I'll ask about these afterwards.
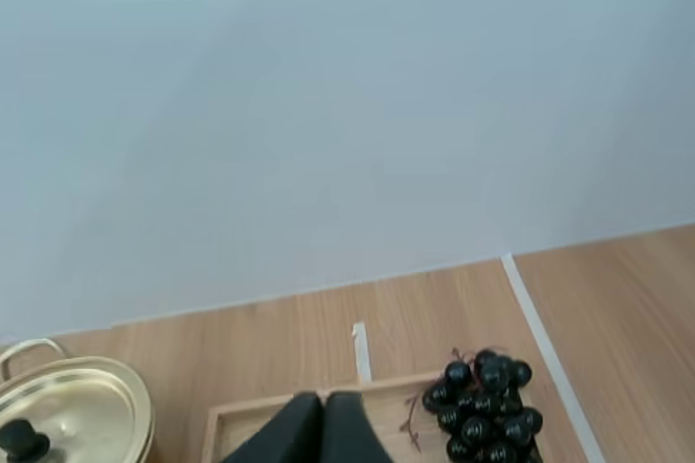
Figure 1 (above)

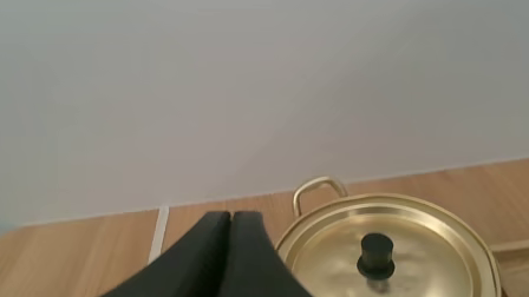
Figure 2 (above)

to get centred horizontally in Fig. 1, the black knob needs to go right.
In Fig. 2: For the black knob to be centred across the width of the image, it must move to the left.
